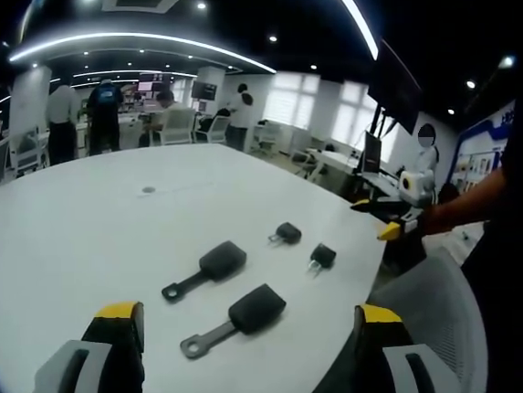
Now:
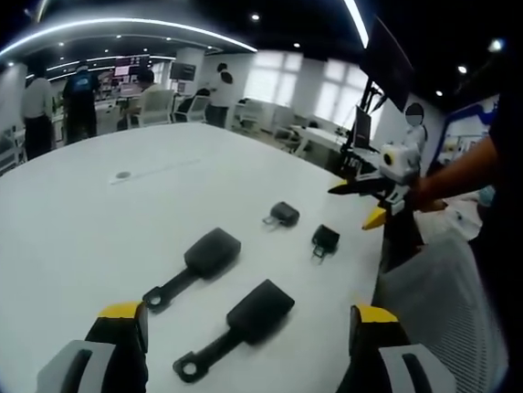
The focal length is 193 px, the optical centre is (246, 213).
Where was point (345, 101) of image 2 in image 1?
[361, 124]
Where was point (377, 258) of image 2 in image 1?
[373, 272]
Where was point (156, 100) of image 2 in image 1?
[178, 118]
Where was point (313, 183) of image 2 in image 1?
[318, 207]
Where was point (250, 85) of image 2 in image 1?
[269, 107]
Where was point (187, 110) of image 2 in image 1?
[208, 129]
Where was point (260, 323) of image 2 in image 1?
[255, 316]
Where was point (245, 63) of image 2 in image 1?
[265, 84]
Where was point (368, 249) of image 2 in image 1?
[362, 265]
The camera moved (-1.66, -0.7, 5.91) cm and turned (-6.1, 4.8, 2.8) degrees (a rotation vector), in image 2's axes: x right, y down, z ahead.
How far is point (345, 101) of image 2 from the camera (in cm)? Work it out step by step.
Same point in image 1: (361, 124)
Lens distortion: too large to triangulate
Depth ≈ 331.9 cm
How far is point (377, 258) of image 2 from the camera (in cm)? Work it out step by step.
Same point in image 1: (373, 272)
Lens distortion: too large to triangulate
Depth ≈ 34.5 cm
